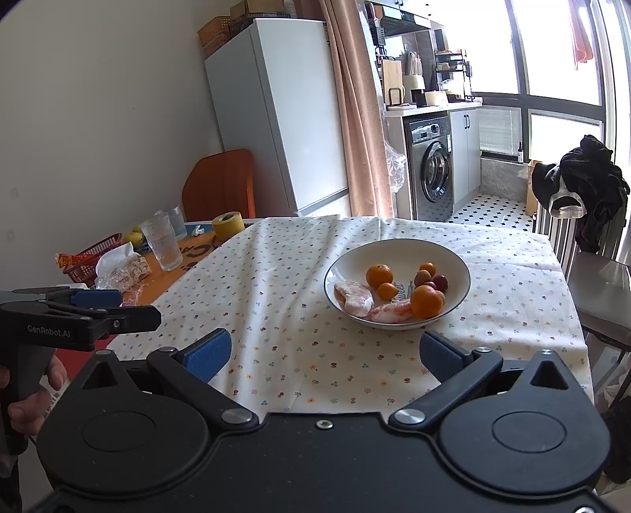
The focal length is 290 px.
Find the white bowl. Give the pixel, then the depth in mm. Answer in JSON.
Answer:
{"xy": [454, 257], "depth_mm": 414}

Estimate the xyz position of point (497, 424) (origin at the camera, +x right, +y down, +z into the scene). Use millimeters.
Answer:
(37, 35, 48)

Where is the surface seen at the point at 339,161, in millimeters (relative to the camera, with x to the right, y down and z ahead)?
(71, -467, 1335)

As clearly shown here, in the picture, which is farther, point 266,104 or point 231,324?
point 266,104

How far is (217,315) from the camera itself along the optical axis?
450 mm

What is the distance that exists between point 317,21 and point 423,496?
4.878ft

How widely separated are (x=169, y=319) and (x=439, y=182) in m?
1.99

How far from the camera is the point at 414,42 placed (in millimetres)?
2233

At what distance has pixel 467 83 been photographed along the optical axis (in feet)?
7.02

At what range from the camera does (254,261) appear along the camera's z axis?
0.57 meters

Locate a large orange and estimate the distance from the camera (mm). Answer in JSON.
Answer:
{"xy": [427, 302], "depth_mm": 324}

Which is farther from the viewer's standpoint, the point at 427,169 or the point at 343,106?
the point at 427,169

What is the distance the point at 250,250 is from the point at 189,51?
130.0 cm

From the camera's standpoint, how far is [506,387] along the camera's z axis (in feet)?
0.24

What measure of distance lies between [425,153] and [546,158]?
1430mm

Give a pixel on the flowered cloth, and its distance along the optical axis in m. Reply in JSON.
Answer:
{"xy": [276, 276], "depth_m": 0.524}

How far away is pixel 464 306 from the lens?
1.220ft

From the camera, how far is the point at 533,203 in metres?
1.95

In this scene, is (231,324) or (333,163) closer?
(231,324)

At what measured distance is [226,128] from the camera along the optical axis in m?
1.33
